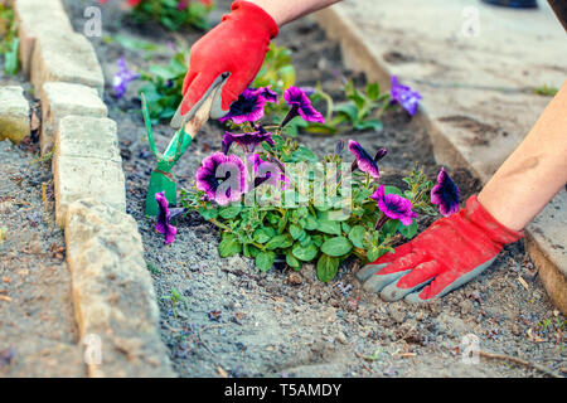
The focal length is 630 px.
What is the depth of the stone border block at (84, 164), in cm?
197.2
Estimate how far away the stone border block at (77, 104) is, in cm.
227.7
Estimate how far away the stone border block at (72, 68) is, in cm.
265.4
